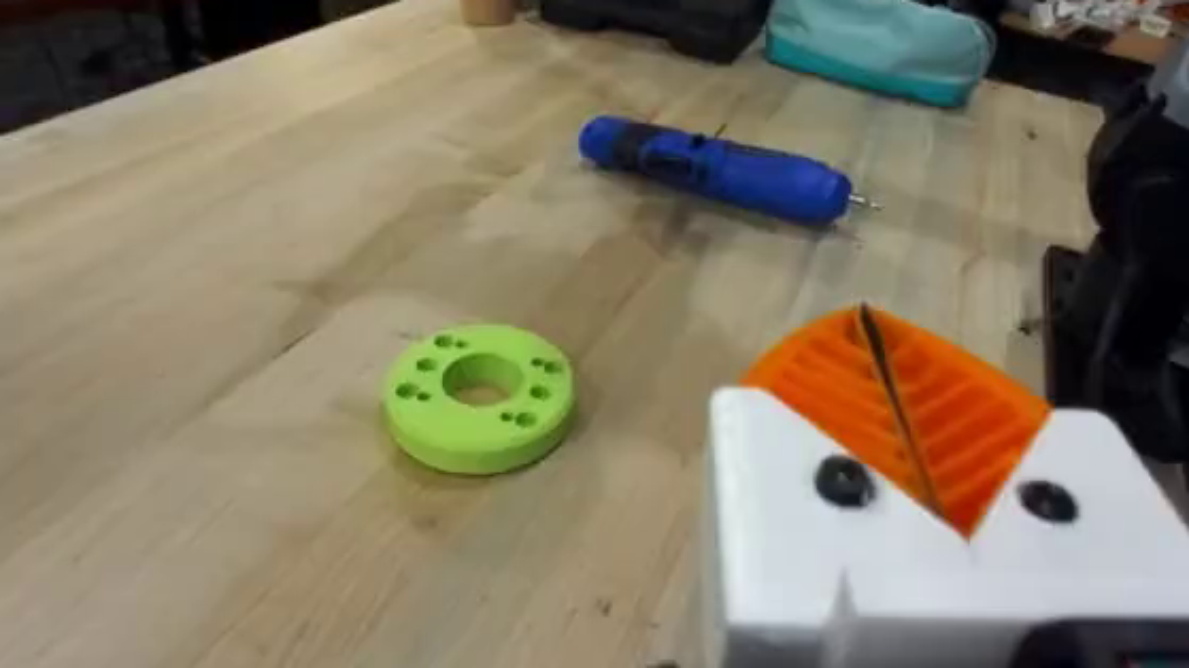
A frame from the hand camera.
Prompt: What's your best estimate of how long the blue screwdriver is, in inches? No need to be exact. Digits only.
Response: 8

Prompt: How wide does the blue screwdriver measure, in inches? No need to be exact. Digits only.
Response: 2

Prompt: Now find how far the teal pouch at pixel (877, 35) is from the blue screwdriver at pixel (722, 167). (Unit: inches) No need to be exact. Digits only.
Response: 14

